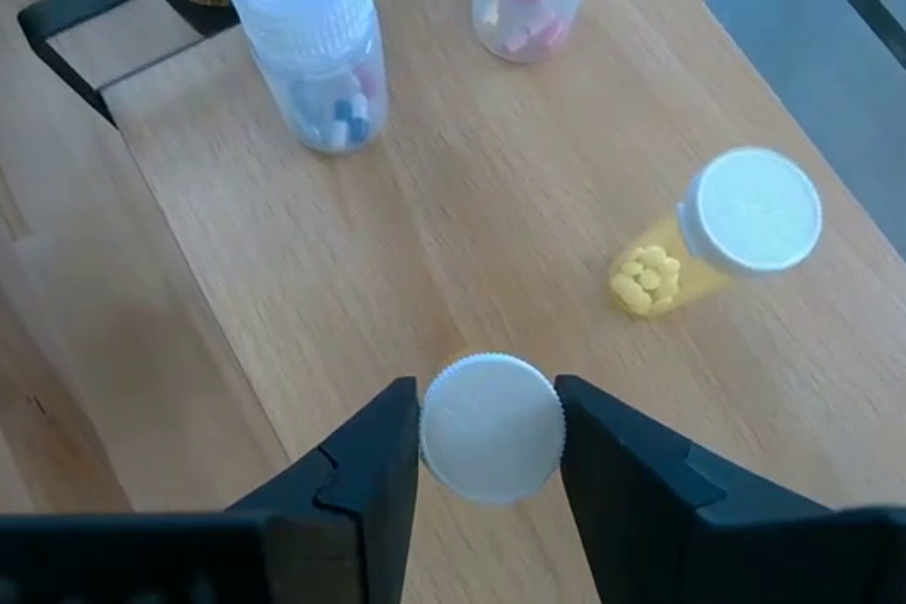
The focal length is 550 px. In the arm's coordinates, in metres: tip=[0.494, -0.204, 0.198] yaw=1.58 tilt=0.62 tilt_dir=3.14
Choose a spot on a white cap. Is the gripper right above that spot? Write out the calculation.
White cap: at (493, 427)
Going straight down, the gripper lands at: (497, 397)
Error right in the image ≈ -0.002 m
Error up in the image ≈ -0.006 m
Image right, in the arm's axes = (cos(yaw), sin(yaw)) = (cos(1.58), sin(1.58)) = (-0.009, 1.000)
Image up, in the arm's axes = (-sin(yaw), cos(yaw)) = (-1.000, -0.009)
Move = error right · image right + error up · image up = -0.002 · (-0.009, 1.000) + (-0.006) · (-1.000, -0.009) = (0.006, -0.002) m
Target = tip + move = (0.494, -0.204) + (0.006, -0.002) = (0.500, -0.206) m
Distance to move = √(0.006² + (-0.002)²) = 0.006 m
Lined up (within 0.02 m)? 0.006 < 0.02, so yes
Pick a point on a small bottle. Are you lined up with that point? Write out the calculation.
Small bottle: at (741, 230)
Going straight down, the gripper lands at: (497, 397)
Error right in the image ≈ 0.048 m
Error up in the image ≈ 0.032 m
Image right, in the arm's axes = (cos(yaw), sin(yaw)) = (cos(1.58), sin(1.58)) = (-0.009, 1.000)
Image up, in the arm's axes = (-sin(yaw), cos(yaw)) = (-1.000, -0.009)
Move = error right · image right + error up · image up = 0.048 · (-0.009, 1.000) + 0.032 · (-1.000, -0.009) = (-0.032, 0.048) m
Target = tip + move = (0.494, -0.204) + (-0.032, 0.048) = (0.462, -0.156) m
Distance to move = √((-0.032)² + 0.048²) = 0.058 m
Lined up (within 0.02 m)? 0.058 ≥ 0.02, so no
